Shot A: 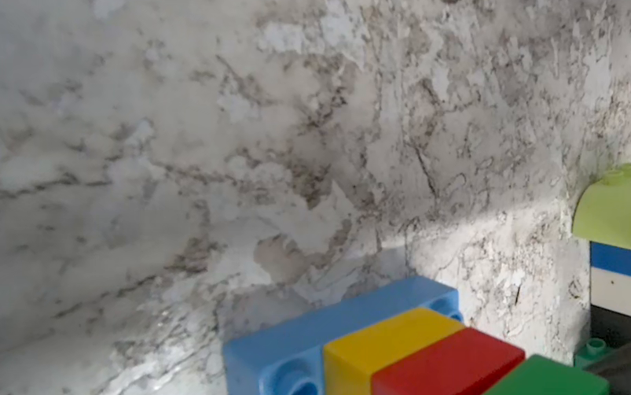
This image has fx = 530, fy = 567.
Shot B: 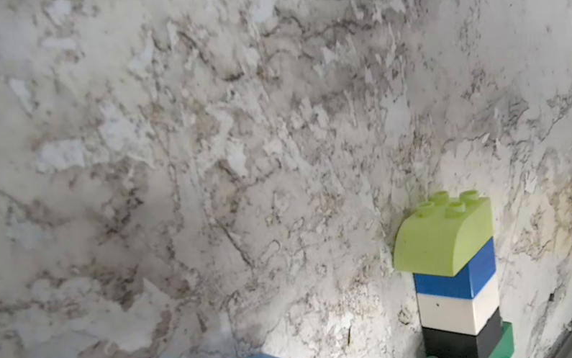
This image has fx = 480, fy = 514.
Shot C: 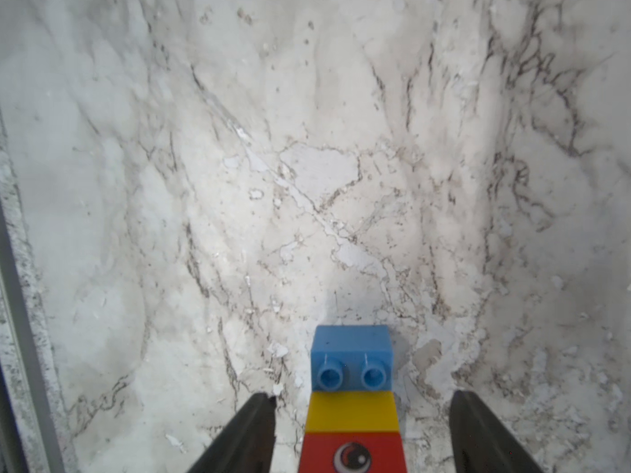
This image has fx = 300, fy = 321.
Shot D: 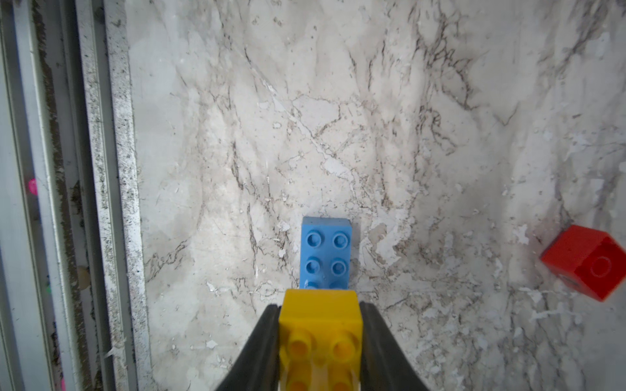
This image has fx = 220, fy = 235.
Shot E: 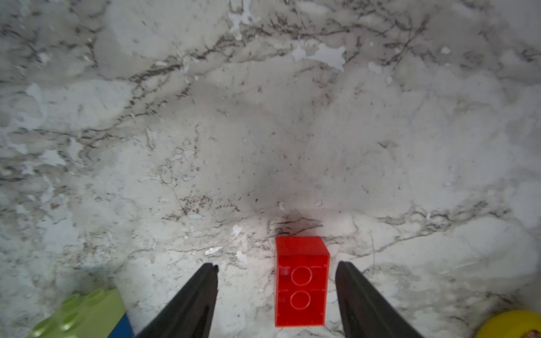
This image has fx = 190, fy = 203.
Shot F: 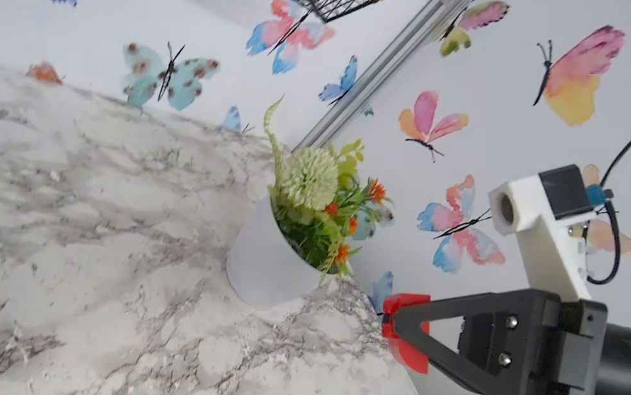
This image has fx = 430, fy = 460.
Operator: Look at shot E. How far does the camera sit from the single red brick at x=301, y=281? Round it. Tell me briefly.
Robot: Close to 12 centimetres.
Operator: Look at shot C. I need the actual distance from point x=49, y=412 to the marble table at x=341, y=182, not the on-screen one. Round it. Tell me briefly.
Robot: Best guess: 19 centimetres.
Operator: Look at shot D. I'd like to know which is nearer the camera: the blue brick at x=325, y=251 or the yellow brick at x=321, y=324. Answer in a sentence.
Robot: The closer one is the yellow brick.
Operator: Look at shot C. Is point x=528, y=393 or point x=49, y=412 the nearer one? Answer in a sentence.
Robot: That's point x=528, y=393.
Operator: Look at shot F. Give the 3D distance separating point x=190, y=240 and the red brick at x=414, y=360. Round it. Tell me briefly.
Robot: ~36 centimetres
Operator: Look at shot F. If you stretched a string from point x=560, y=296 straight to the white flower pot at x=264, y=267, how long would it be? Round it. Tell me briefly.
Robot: roughly 31 centimetres
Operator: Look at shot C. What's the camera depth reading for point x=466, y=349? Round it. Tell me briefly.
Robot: 13 centimetres or so.
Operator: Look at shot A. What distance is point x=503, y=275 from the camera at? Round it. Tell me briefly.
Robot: Maybe 20 centimetres.
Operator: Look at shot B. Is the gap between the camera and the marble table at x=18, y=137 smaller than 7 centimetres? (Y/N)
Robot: N
